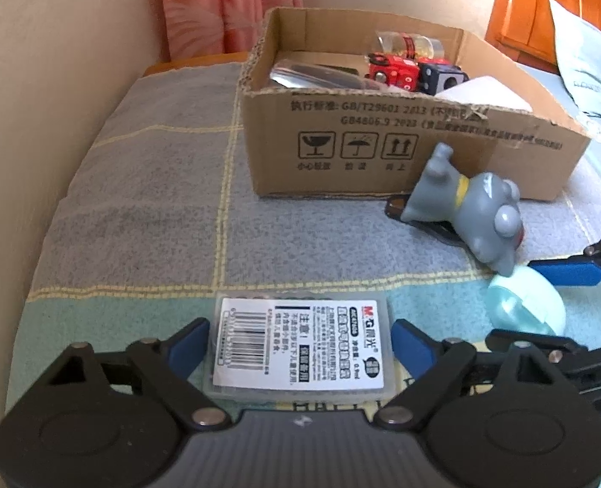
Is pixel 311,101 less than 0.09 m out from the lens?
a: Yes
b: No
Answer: b: No
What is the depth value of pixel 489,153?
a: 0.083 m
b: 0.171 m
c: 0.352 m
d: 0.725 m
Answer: b: 0.171 m
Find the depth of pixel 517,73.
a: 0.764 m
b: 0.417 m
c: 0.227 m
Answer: c: 0.227 m
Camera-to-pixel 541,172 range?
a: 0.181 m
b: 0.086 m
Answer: a: 0.181 m
